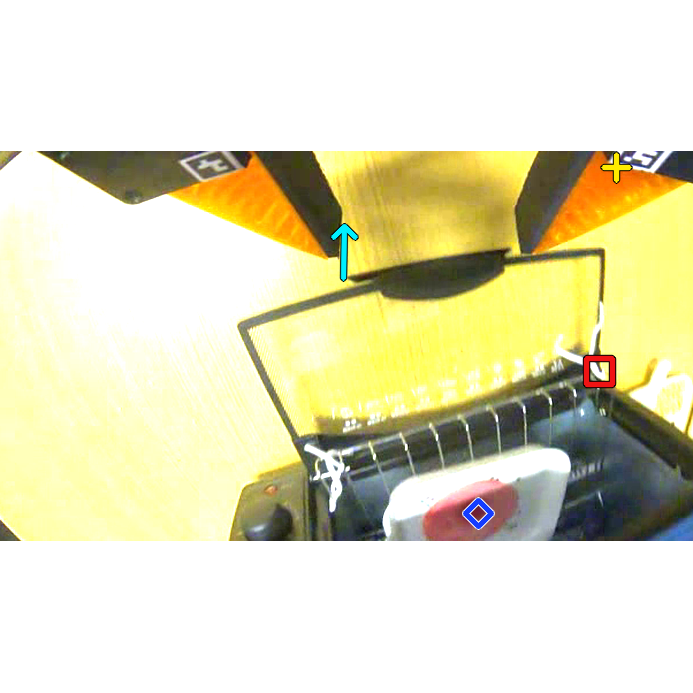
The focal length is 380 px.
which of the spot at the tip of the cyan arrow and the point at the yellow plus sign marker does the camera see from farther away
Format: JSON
{"value": "spot at the tip of the cyan arrow"}

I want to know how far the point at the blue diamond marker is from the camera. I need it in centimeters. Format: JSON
{"value_cm": 25}

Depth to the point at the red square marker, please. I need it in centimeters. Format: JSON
{"value_cm": 26}

